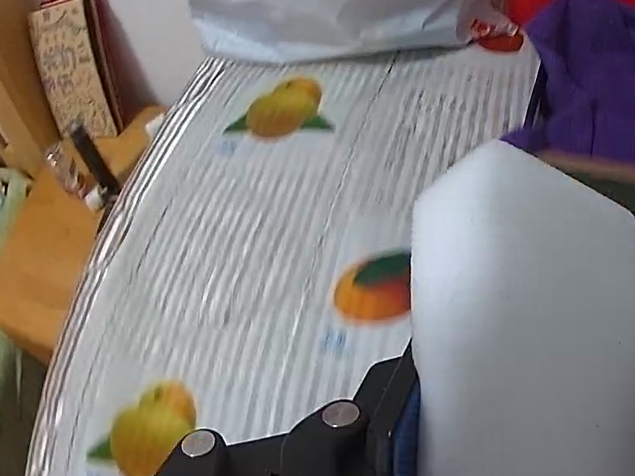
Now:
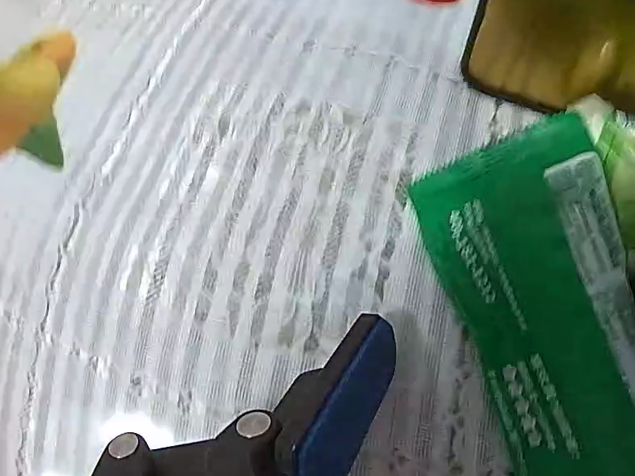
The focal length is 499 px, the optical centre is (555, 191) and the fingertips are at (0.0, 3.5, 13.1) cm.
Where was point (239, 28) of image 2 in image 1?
[319, 388]
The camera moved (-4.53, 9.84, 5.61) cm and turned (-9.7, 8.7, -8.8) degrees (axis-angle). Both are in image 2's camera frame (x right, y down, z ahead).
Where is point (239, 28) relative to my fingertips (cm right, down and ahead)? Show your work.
In image 1: (319, 388)
Lens distortion: too large to triangulate
Depth by eye: about 14.5 cm
Right of the camera: about -11.3 cm
Down from the camera: about -5.8 cm
Offset = (right, down, depth) - fingertips = (-11.3, -5.8, 14.5) - (0.0, 3.5, 13.1) = (-11.3, -9.3, 1.4) cm
Between the fingers? no
